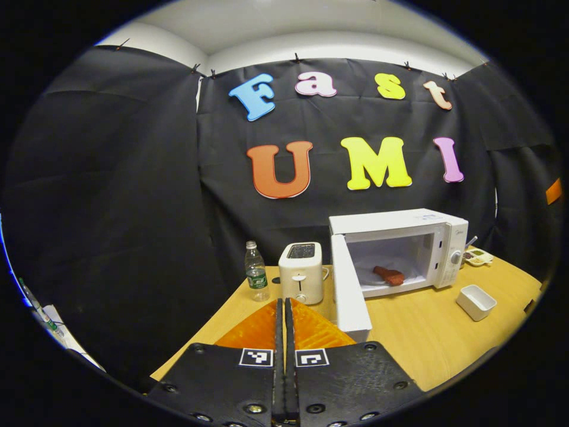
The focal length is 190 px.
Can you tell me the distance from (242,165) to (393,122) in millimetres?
809

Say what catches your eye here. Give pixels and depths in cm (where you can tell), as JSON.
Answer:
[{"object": "white empty tray", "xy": [475, 302]}, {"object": "white microwave", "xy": [405, 222], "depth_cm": 43.1}, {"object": "white toaster", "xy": [302, 271], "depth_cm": 45.1}, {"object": "water bottle", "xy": [255, 279]}]

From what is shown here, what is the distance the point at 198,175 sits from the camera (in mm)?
773

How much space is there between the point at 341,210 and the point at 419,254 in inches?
16.62

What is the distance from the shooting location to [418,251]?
1.560ft

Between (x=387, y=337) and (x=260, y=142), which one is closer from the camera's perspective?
(x=387, y=337)

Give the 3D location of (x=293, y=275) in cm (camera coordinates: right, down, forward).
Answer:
(2.3, 17.8, 45.5)

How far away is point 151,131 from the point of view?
556mm

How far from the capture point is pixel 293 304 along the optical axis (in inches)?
4.95

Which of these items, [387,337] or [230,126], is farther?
[230,126]

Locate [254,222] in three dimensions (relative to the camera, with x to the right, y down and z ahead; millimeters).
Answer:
(-132, 46, 825)

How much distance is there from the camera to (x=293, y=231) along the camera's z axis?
0.83 metres

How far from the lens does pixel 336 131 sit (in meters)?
0.80

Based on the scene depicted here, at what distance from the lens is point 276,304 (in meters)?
0.13

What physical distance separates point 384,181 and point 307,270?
636mm

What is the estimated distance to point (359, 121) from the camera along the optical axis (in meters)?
0.78

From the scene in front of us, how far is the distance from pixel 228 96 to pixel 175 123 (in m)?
0.35

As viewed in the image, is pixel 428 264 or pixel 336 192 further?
pixel 336 192
